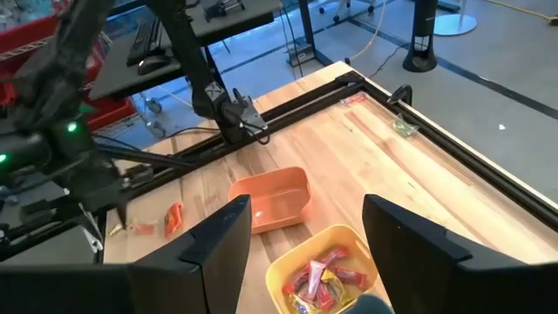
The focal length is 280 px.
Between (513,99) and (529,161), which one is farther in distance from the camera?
(513,99)

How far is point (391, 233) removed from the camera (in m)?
0.083

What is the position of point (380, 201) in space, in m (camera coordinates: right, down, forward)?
(0.033, 0.015, 0.097)

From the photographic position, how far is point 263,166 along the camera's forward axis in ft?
2.192

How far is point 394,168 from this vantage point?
57.6 cm

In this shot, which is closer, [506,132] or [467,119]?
[506,132]

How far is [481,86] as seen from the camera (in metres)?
2.050

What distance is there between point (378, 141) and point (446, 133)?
13.7 centimetres

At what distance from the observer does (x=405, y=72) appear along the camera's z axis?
7.742ft

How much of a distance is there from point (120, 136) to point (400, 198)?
2223 millimetres

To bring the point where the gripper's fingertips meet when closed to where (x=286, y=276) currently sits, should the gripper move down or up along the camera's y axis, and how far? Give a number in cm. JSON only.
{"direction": "down", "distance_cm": 17.1}

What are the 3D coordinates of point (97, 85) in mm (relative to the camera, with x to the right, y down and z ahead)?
(-747, -288, 1122)

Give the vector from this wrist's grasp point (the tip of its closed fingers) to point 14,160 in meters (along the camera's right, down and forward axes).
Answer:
(-0.341, -0.015, 0.234)

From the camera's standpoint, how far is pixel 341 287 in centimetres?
42.4

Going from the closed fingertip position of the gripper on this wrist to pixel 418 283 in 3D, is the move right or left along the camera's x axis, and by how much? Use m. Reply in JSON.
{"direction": "right", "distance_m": 0.023}

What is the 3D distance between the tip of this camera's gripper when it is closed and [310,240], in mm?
356

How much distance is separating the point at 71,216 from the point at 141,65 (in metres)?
0.825

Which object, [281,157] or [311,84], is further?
[311,84]

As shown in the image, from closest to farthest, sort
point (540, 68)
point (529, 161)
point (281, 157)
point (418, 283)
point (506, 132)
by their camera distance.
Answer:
point (418, 283)
point (281, 157)
point (529, 161)
point (506, 132)
point (540, 68)

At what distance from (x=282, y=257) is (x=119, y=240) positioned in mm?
403

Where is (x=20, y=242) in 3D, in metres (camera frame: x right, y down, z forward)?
(-0.630, 0.203, 0.670)

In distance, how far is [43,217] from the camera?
39.3cm

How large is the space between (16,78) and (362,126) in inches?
24.62

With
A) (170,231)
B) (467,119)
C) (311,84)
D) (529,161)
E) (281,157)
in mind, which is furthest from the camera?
(467,119)

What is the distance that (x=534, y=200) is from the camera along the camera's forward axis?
17.81 inches

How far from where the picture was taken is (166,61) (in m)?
1.084

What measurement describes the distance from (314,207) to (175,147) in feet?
1.495
